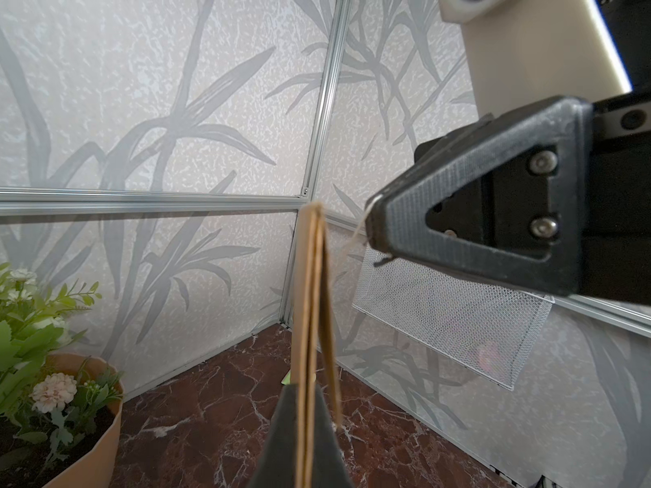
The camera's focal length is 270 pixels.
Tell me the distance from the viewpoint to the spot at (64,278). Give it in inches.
16.1 in.
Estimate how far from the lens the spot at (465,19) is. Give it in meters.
The camera is 0.119 m from the spot at (465,19).
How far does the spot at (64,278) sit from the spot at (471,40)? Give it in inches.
Approximately 22.9 in.
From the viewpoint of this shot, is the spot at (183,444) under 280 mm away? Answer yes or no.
no
